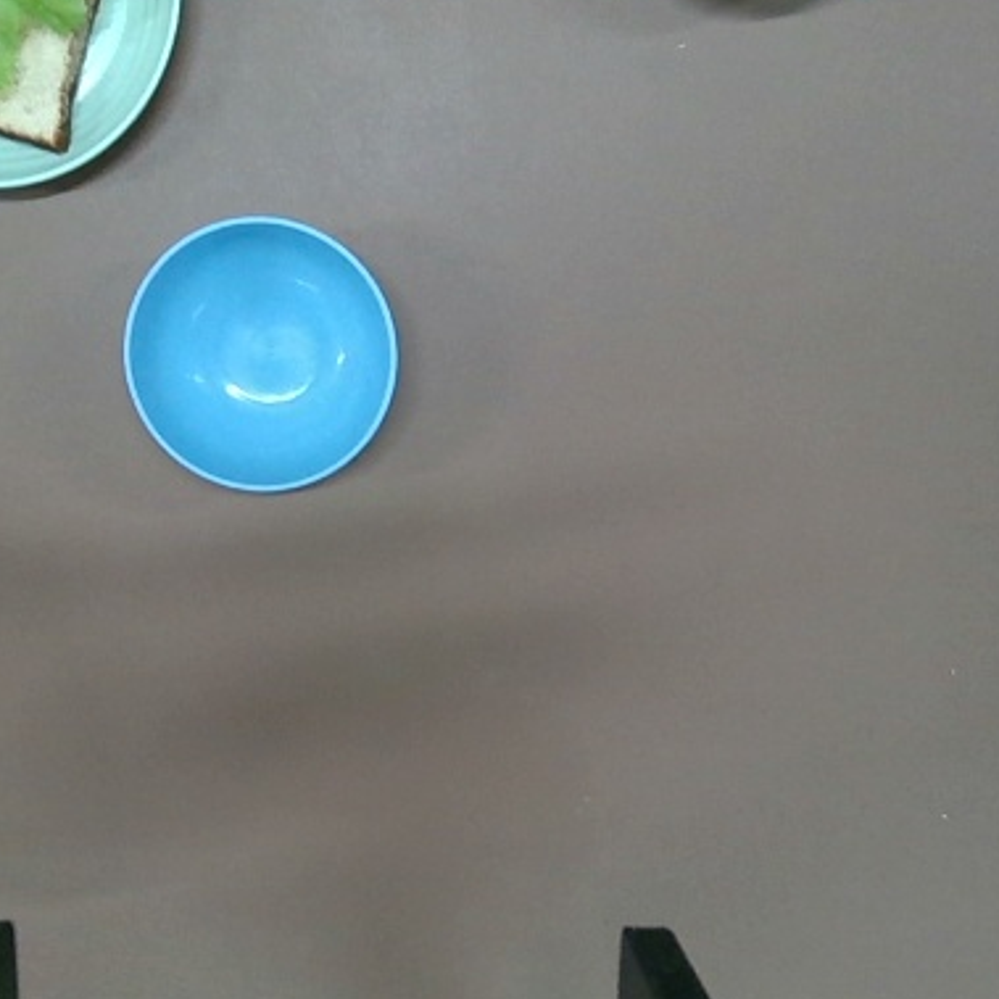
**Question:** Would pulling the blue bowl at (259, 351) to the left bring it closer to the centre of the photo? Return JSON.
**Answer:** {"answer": "no"}

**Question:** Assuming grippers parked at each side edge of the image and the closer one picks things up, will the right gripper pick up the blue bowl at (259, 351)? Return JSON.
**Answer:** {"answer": "no"}

